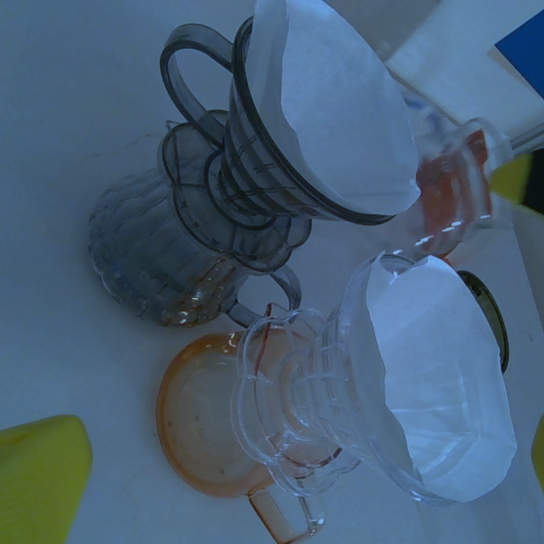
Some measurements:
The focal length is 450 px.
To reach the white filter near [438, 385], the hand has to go right.
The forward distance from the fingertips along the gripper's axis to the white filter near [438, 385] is 4 inches.
